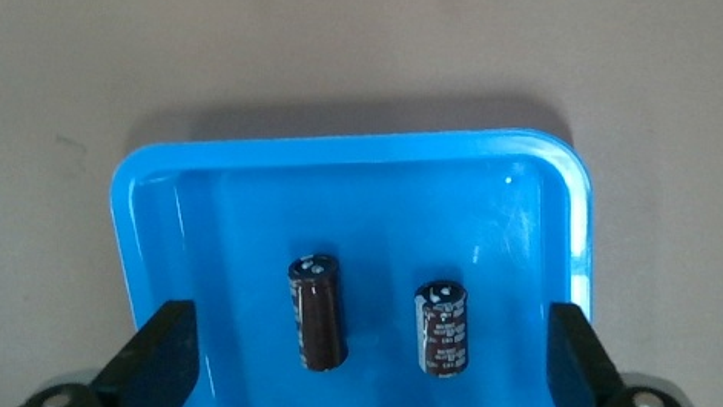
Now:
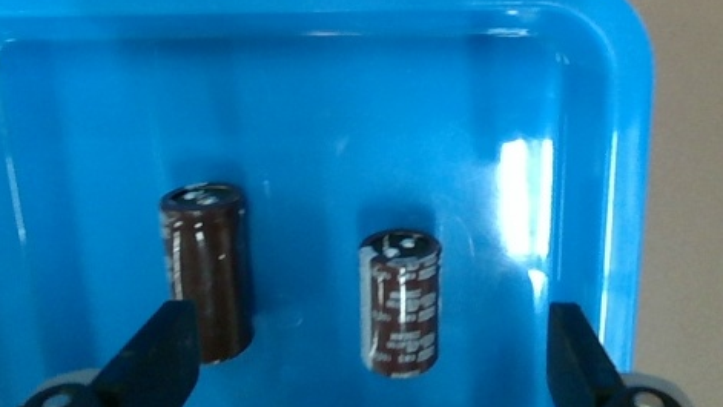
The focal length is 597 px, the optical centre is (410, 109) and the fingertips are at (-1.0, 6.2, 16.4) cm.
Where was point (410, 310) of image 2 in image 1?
[448, 336]
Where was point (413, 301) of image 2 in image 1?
[450, 330]
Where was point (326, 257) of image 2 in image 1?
[393, 301]
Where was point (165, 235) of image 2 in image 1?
[293, 293]
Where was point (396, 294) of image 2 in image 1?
[439, 326]
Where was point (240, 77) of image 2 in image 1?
[333, 192]
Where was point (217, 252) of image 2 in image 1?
[325, 302]
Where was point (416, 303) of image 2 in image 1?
[452, 331]
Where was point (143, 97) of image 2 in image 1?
[272, 205]
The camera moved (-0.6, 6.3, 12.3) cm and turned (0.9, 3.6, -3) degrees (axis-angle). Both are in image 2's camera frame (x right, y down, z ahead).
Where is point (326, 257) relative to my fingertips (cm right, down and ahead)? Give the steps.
Match in image 1: (393, 301)
Lens distortion: small
With the camera's turn undone = (393, 301) rotated by (-0.9, -3.6, 3) degrees = (345, 310)
Disparity in y = 310 - 257 = 53 px
Pixels from centre = 310 - 109 = 201 px
Depth = (focal length * move down - pixels from centre * move ahead) / disparity = (597 * 6.3 - 201 * 12.3) / 53 = (3761.1 - 2472.3) / 53 = 1288.8 / 53 = 24.3 cm
Right of the camera = (x - centre x) * depth / focal length = (326 - 410) * 24.3 / 597 = -3.4 cm
Down from the camera = (y - centre y) * depth / focal length = (257 - 109) * 24.3 / 597 = 6.0 cm
From the fingertips = (right, down, depth) - fingertips = (-3.4, 6.0, 24.3) - (-1.0, 6.2, 16.4) = (-2.4, -0.2, 7.9) cm
Between the fingers? no
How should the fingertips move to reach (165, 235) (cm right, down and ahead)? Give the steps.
Match in image 1: (293, 293)
Lens distortion: small
With the camera's turn undone = (293, 293) rotated by (-0.9, -3.6, 3) degrees = (243, 299)
Disparity in x = 243 - 165 = 78 px
Pixels from centre = 243 - 410 = -167 px
Depth = (focal length * move right - pixels from centre * move ahead) / disparity = (597 * (-0.6) - (-167) * 12.3) / 78 = (-358.2 - (-2054.1)) / 78 = 1695.9 / 78 = 21.7 cm
Right of the camera = (x - centre x) * depth / focal length = (165 - 410) * 21.7 / 597 = -8.9 cm
Down from the camera = (y - centre y) * depth / focal length = (235 - 109) * 21.7 / 597 = 4.6 cm
From the fingertips = (right, down, depth) - fingertips = (-8.9, 4.6, 21.7) - (-1.0, 6.2, 16.4) = (-7.9, -1.6, 5.3) cm
Between the fingers? no
